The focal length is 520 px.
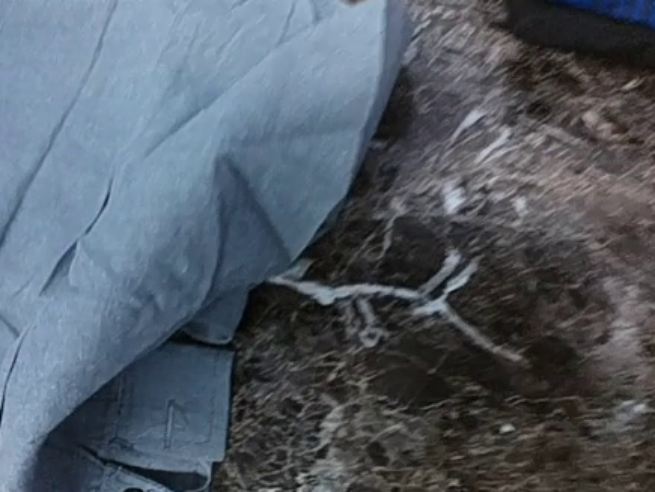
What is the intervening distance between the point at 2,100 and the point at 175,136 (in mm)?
225

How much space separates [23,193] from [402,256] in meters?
0.203

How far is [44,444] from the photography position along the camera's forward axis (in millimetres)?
125

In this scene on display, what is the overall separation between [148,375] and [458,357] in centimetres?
13.0

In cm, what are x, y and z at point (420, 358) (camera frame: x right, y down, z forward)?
(3.8, 4.5, 20.1)

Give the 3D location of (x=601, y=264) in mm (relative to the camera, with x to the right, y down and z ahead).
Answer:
(121, 7, 205)

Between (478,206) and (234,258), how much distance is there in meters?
0.120

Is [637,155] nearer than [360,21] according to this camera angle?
No

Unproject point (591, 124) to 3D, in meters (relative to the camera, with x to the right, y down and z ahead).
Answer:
(0.131, -0.060, 0.229)

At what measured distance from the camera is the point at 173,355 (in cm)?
20.9

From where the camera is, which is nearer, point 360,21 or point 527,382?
point 360,21

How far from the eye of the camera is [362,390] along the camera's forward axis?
0.654ft

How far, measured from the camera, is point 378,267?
21.6cm

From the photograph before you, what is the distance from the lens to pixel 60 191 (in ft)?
0.802

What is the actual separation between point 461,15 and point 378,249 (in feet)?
0.474

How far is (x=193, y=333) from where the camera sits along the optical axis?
0.208 meters

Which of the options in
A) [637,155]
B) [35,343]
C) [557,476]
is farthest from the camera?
[637,155]

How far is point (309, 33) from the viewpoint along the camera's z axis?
15.6 centimetres

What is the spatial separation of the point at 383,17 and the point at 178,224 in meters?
0.092

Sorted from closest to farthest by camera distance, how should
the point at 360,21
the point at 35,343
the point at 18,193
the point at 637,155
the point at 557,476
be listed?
the point at 35,343 → the point at 360,21 → the point at 557,476 → the point at 637,155 → the point at 18,193

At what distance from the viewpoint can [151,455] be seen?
0.197 m

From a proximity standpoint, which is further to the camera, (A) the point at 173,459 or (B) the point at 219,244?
(A) the point at 173,459

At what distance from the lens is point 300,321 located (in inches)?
8.35
